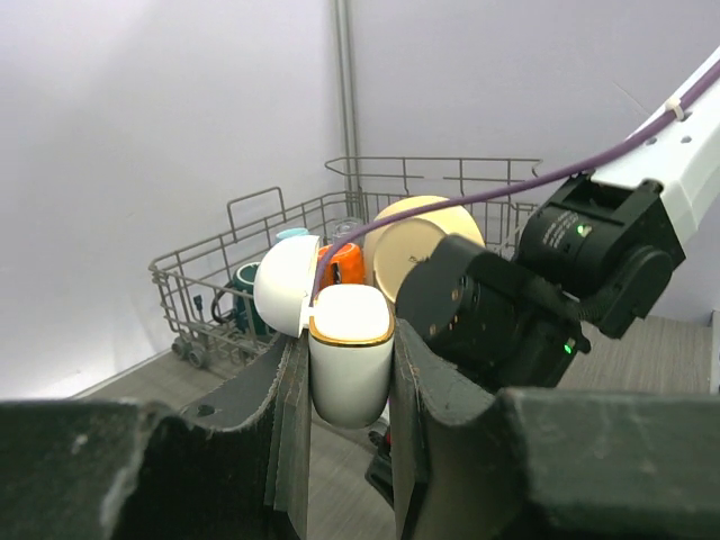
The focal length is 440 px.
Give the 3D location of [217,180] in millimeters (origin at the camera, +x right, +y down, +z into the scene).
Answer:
(-251, -161, 770)

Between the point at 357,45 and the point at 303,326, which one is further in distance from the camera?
the point at 357,45

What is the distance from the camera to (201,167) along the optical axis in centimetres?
74.2

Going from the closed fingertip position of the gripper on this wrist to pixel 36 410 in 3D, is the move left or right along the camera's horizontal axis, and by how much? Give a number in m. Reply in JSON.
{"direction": "left", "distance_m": 0.022}

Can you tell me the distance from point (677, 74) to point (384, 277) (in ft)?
1.692

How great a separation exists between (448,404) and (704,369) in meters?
0.688

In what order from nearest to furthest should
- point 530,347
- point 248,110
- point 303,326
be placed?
point 303,326, point 530,347, point 248,110

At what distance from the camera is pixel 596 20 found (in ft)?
2.185

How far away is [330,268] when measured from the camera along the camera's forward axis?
0.708 meters

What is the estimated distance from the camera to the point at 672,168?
0.251 meters

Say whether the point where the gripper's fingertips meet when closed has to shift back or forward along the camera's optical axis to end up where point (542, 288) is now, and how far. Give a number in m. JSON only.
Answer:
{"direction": "forward", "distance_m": 0.102}

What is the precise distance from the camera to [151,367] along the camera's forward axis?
680mm

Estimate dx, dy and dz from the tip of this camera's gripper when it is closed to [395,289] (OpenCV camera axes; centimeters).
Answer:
(5.4, 0.7, 51.0)

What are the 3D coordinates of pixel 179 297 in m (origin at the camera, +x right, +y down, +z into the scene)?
(-0.302, 0.042, 0.731)

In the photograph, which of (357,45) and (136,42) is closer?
(136,42)

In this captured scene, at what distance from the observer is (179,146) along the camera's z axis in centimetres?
70.4

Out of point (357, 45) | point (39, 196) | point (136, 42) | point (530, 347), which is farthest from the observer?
point (357, 45)

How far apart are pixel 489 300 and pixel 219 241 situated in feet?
2.115

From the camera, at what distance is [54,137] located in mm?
569

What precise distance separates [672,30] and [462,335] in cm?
66.3

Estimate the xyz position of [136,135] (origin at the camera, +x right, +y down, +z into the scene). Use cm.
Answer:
(-33.3, -20.3, 64.9)

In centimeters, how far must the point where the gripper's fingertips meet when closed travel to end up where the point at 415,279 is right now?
11.5

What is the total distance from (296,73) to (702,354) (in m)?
0.830

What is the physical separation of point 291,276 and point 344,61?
36.74 inches

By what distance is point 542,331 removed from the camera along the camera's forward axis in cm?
26.2

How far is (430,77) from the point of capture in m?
0.852

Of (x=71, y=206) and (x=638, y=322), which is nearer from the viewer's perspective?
(x=71, y=206)
